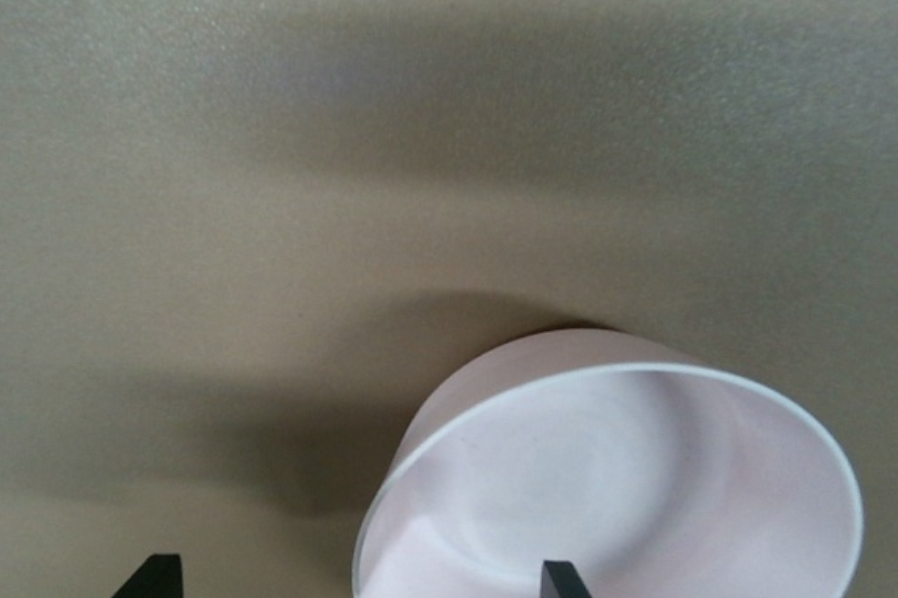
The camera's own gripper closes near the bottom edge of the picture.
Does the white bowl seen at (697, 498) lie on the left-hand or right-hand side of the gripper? right
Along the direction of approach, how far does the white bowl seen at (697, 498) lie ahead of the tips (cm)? 2.3
